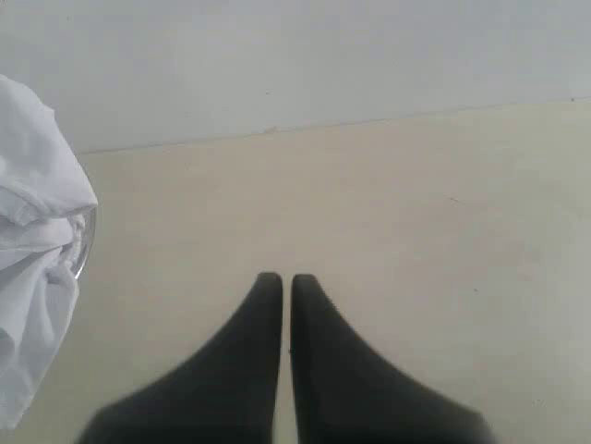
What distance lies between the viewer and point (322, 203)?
568 mm

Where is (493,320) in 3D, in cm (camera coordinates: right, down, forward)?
(19.8, 11.8, 45.5)

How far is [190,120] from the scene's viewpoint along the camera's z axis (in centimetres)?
62.2

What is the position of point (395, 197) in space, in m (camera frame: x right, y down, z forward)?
(0.134, -0.005, 0.595)

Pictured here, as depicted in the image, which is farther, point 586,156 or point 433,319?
point 586,156

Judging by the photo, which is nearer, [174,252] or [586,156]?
[174,252]

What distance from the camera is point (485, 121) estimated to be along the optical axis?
2.642 feet

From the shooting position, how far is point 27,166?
1.236ft

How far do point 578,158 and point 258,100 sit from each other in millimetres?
522

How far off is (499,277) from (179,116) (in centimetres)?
44.0

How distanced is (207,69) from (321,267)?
0.296m

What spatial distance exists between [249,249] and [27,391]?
9.00 inches

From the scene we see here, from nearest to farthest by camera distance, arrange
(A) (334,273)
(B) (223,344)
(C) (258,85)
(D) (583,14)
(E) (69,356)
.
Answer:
(B) (223,344) → (E) (69,356) → (A) (334,273) → (C) (258,85) → (D) (583,14)

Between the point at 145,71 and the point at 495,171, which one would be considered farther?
the point at 495,171

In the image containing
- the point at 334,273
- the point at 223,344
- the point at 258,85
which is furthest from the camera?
the point at 258,85

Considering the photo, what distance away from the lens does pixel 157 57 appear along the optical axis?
1.794 feet

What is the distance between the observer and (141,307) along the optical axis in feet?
1.377

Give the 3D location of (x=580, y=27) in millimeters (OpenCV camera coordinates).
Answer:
(525, -318, 840)

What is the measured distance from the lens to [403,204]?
58.4cm

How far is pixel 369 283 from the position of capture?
0.475 metres

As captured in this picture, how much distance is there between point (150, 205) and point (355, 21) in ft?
1.231

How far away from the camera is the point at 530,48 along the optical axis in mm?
821

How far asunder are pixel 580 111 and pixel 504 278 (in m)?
0.560
